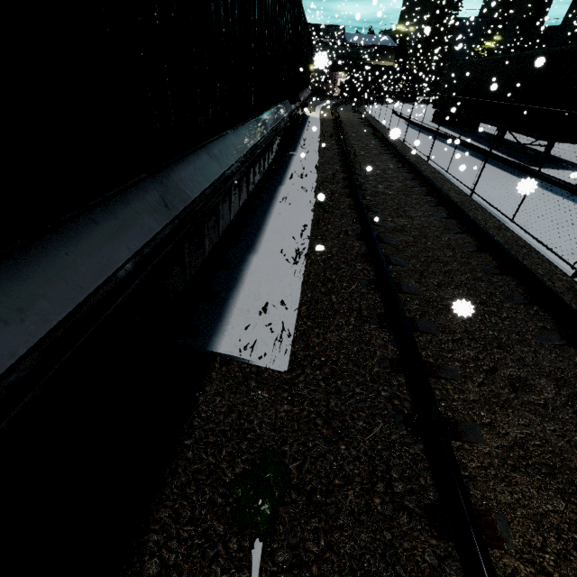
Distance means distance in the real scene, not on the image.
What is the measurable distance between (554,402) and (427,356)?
3.63ft

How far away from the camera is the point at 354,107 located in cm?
2872

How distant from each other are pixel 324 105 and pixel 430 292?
32.7 meters

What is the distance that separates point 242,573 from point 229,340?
1.75 m

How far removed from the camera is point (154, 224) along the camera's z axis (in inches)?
65.4

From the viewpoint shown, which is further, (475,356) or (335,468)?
(475,356)

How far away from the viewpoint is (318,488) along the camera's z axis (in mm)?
2018

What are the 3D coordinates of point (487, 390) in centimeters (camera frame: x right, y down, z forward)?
(186, 96, 270)

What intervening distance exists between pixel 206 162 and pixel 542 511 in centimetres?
358

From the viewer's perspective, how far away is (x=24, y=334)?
0.95 m

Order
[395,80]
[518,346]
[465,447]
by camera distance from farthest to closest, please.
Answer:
[395,80] → [518,346] → [465,447]

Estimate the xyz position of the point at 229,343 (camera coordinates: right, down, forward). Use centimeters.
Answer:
(-60, 56, 295)

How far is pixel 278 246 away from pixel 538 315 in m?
3.64

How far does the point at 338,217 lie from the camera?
5848mm

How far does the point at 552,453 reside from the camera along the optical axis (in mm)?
2260

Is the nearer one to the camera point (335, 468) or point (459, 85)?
point (335, 468)

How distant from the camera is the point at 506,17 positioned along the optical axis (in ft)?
161

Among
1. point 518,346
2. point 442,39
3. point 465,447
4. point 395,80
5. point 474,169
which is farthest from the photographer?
point 442,39

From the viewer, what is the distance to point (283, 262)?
4.38m

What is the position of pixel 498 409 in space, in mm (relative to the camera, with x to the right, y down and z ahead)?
(1846, 1068, 2541)

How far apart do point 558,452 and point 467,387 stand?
721 mm

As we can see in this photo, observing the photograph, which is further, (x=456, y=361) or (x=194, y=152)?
(x=456, y=361)

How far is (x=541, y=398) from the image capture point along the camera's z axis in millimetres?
2658
